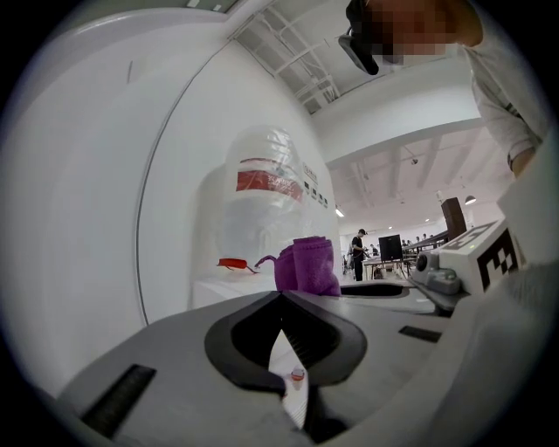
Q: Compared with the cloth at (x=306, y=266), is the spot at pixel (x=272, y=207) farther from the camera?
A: yes
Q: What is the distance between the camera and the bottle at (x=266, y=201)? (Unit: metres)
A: 0.30 metres
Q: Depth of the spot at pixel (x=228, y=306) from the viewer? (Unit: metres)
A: 0.08 metres
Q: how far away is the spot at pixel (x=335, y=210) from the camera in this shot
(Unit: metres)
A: 1.56 metres
